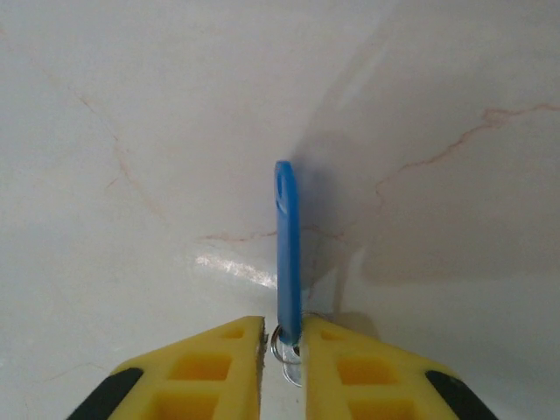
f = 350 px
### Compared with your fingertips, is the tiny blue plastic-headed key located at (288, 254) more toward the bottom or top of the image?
Top.

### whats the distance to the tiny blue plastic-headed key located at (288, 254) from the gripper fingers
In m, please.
Around 0.025 metres.

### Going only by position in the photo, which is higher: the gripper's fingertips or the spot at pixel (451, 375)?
The gripper's fingertips.

